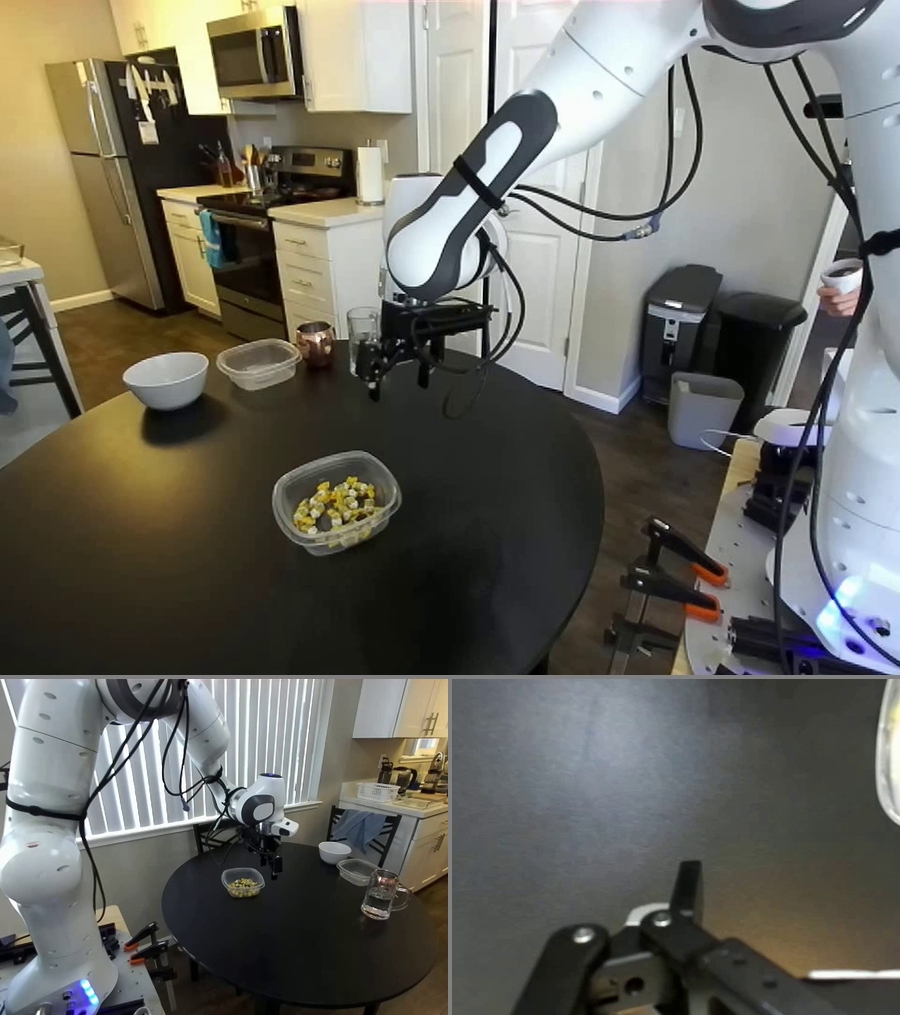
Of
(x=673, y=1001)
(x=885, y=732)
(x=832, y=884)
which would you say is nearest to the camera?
(x=673, y=1001)

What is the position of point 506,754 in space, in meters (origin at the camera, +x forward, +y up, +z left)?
(0.298, 0.059, 0.105)

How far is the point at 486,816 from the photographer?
318 millimetres

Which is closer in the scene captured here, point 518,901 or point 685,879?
point 685,879

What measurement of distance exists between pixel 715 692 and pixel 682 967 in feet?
0.705

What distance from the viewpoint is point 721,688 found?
0.272 m

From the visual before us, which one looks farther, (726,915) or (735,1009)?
(726,915)

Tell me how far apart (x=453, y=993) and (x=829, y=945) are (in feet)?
1.008

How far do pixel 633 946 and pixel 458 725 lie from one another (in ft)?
0.770

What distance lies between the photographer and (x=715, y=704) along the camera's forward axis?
277 mm

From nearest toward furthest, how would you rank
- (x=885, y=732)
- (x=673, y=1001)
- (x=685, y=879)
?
(x=673, y=1001), (x=685, y=879), (x=885, y=732)

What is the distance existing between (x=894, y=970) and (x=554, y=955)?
0.352 metres

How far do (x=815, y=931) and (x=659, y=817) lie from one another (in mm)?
159

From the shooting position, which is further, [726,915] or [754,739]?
[726,915]

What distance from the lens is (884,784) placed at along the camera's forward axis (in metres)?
0.246

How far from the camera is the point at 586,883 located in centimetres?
33.9

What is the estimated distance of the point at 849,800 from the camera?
30.1cm

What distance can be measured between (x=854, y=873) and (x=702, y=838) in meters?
0.121

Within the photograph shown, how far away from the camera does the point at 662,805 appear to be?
30.9 centimetres

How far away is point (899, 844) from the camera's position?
1.032 feet

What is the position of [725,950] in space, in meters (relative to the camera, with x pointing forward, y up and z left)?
(0.095, -0.022, -0.011)

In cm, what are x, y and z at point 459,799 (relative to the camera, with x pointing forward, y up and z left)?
(31.4, 3.1, 13.9)

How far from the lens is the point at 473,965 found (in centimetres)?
37.6
